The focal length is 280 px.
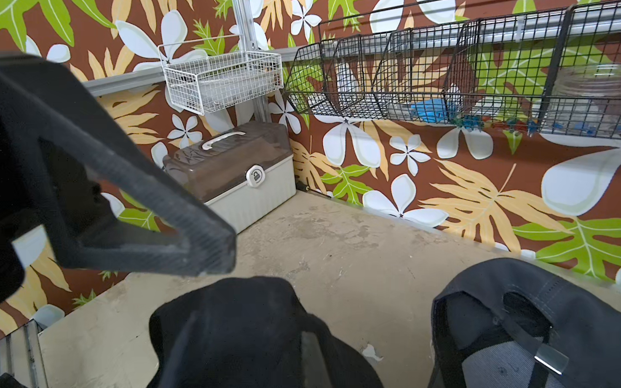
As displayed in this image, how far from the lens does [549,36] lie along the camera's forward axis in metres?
0.43

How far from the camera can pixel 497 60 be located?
0.50m

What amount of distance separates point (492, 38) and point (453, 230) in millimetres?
387

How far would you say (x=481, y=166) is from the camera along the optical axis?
59.4cm

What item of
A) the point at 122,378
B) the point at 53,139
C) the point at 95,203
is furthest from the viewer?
the point at 122,378

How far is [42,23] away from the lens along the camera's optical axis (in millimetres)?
499

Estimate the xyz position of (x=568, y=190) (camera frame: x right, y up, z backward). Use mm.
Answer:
(445, 7, -521)

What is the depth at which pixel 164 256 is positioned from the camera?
8.5 cm

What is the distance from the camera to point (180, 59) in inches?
27.84

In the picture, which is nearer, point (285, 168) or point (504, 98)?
point (504, 98)

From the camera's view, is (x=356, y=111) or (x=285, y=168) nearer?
(x=356, y=111)

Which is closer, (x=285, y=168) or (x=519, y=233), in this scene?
(x=519, y=233)

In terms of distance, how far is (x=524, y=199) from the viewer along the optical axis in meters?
0.57

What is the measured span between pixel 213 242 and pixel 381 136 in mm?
680

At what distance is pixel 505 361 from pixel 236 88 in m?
0.67

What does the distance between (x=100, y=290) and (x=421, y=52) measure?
2.946 feet

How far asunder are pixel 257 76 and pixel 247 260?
0.43 meters

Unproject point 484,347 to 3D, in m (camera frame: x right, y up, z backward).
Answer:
(0.202, -0.168, -0.347)

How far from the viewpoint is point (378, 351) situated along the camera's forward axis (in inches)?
17.87

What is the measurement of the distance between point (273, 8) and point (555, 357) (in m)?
0.83

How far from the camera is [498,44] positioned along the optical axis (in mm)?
489

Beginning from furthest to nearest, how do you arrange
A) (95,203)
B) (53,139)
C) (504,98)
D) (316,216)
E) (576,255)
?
(316,216)
(576,255)
(504,98)
(95,203)
(53,139)

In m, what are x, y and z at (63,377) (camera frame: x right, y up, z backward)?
(-0.436, -0.301, -0.474)
